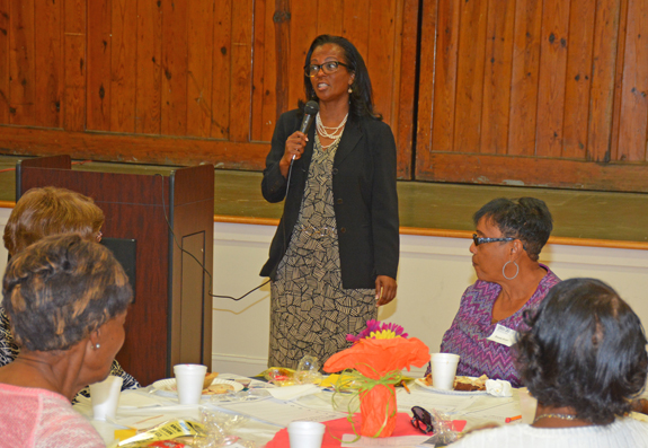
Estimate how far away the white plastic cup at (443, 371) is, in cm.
509.5
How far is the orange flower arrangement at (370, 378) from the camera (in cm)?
474.3
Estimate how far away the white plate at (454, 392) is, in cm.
507.7
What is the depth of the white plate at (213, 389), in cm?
505.9
